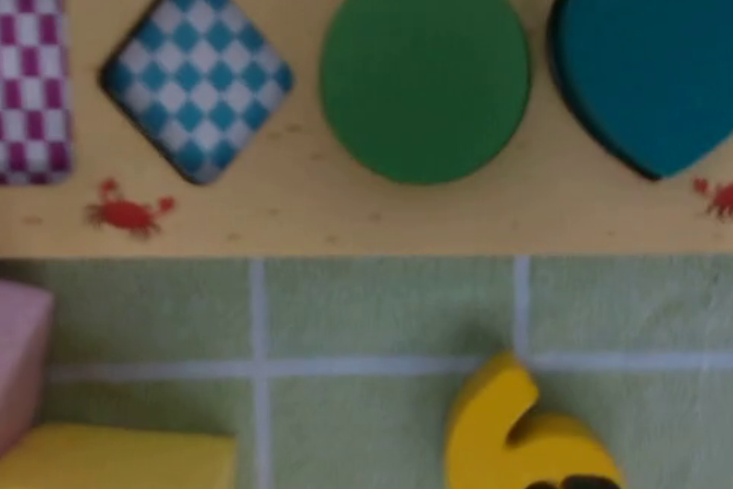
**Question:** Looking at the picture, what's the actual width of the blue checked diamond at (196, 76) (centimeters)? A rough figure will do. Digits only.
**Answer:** 3

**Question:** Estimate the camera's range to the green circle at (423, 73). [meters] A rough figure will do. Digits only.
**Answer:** 0.15

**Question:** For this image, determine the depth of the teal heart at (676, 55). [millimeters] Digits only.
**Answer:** 154

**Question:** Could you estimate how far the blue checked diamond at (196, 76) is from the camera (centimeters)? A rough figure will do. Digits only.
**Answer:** 16

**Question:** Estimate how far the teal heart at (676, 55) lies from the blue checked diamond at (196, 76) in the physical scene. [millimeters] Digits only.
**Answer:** 82

